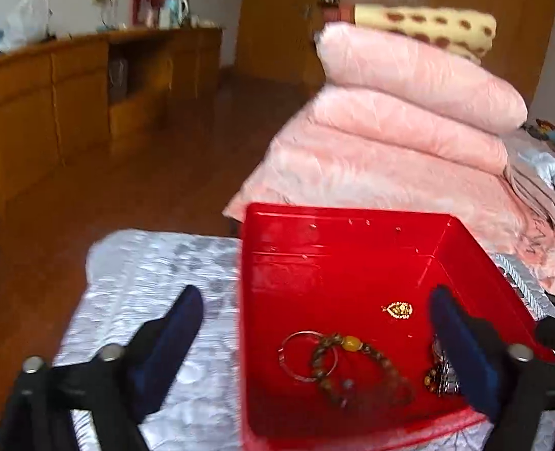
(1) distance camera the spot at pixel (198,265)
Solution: 12.8 inches
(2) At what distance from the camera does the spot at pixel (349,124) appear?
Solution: 33.0 inches
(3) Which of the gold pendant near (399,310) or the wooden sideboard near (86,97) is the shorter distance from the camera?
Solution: The gold pendant
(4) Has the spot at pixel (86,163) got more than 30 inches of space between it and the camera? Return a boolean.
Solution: True
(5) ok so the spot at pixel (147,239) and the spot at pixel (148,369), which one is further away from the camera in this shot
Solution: The spot at pixel (147,239)
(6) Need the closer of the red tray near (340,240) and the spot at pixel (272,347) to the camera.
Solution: The spot at pixel (272,347)
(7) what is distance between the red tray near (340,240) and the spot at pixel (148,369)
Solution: 11.6 inches
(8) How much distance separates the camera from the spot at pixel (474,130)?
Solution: 30.1 inches
